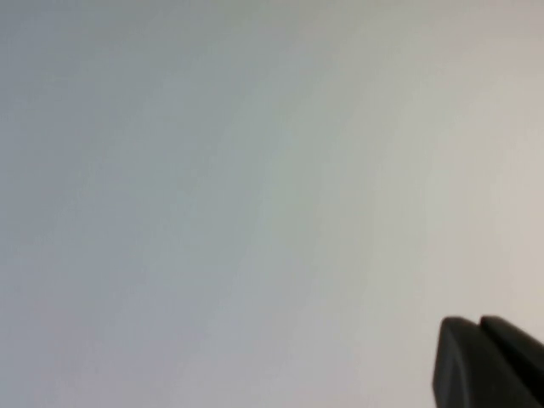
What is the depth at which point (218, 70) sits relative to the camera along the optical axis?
1.308 feet

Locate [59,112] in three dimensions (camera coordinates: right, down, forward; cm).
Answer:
(-15.7, -7.6, 38.6)

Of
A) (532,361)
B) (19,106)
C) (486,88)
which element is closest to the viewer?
(532,361)

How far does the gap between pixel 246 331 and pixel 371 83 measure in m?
0.218

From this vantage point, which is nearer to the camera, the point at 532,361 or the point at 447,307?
the point at 532,361

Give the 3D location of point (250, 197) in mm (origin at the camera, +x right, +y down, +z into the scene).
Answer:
(-16, -14, 399)

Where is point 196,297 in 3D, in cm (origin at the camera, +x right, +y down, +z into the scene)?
(-5.6, 6.3, 39.3)

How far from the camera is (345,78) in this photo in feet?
1.343

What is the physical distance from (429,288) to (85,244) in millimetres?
268

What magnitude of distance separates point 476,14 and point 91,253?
1.173 ft

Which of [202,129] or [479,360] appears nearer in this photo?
[479,360]

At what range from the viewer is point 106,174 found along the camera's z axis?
389 millimetres

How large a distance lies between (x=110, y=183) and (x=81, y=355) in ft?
0.424

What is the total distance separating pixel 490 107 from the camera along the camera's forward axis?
1.380ft

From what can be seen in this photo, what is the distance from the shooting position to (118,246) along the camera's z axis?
38.9cm

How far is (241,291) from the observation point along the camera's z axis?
397mm

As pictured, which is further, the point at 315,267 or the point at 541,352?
the point at 315,267

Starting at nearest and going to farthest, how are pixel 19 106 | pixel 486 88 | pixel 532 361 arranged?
pixel 532 361
pixel 19 106
pixel 486 88

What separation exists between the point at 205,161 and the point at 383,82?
0.155m

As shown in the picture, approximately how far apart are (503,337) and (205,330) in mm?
313

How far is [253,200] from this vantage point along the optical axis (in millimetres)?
399

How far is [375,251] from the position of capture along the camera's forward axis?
0.408m

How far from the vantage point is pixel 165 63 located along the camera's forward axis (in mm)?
394
